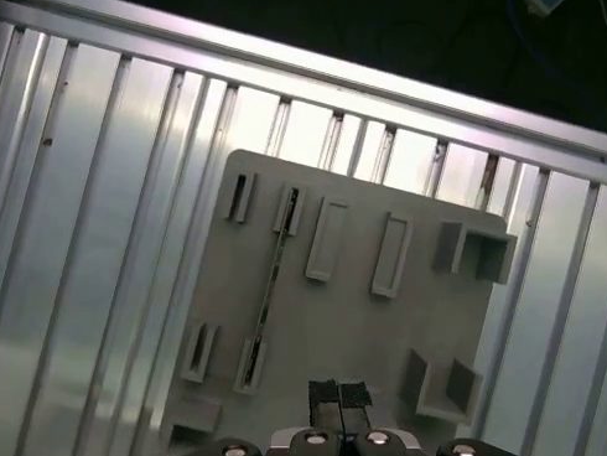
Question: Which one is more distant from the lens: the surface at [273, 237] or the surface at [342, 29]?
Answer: Looks like the surface at [342, 29].

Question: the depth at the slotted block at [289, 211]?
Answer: Roughly 32.8 cm from the viewpoint.

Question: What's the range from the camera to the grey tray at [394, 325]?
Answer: The grey tray at [394, 325] sits about 35.0 cm away.

